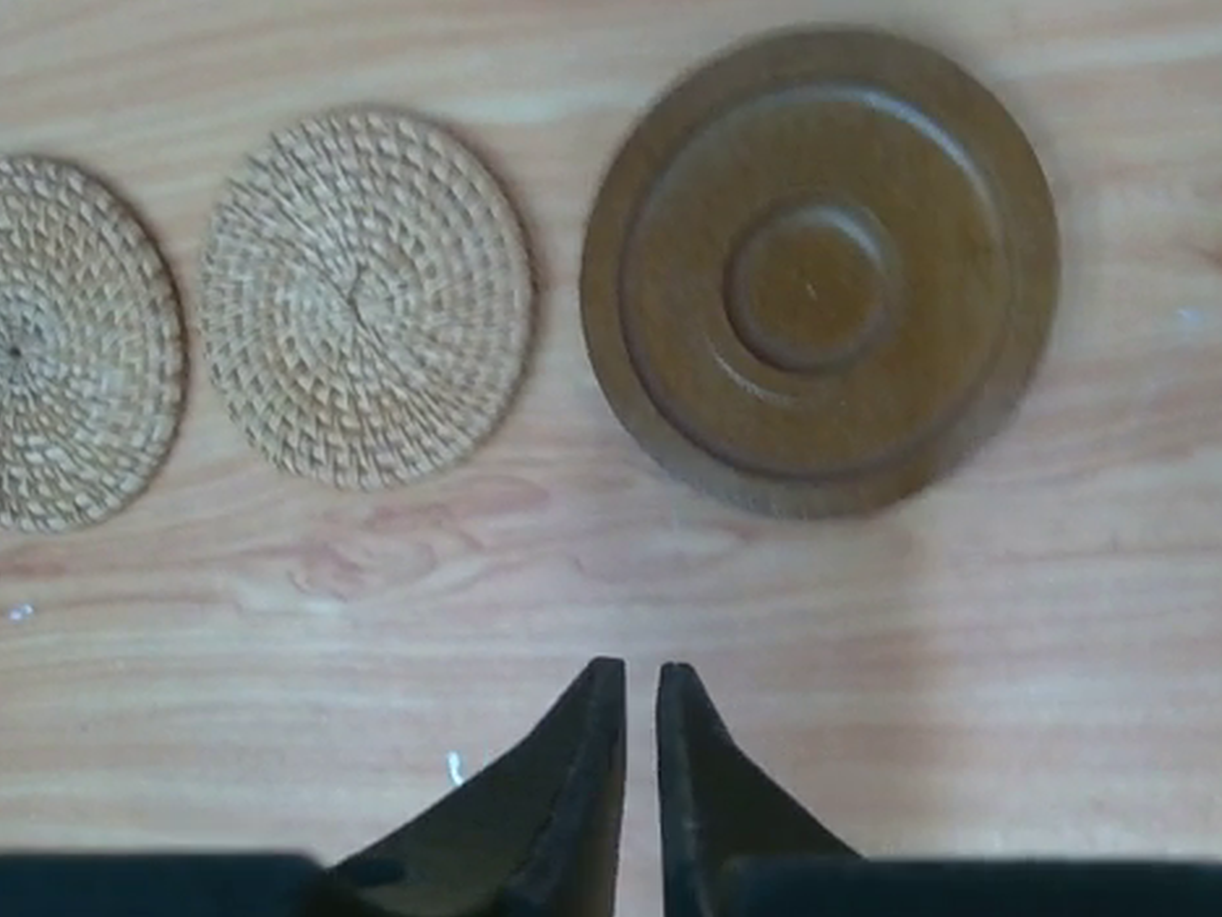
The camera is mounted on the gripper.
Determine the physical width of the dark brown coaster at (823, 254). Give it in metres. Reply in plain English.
Width-wise, the dark brown coaster at (823, 254) comes in at 0.108 metres.
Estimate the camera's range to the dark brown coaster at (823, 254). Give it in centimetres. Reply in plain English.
Relative to the camera, the dark brown coaster at (823, 254) sits at a depth of 23.3 centimetres.
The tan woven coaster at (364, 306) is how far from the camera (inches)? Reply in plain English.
Along the camera's viewing axis, the tan woven coaster at (364, 306) is 10.4 inches out.
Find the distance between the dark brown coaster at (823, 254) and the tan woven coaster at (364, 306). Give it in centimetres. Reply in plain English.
Taking depth into account, the dark brown coaster at (823, 254) and the tan woven coaster at (364, 306) are 12.0 centimetres apart.
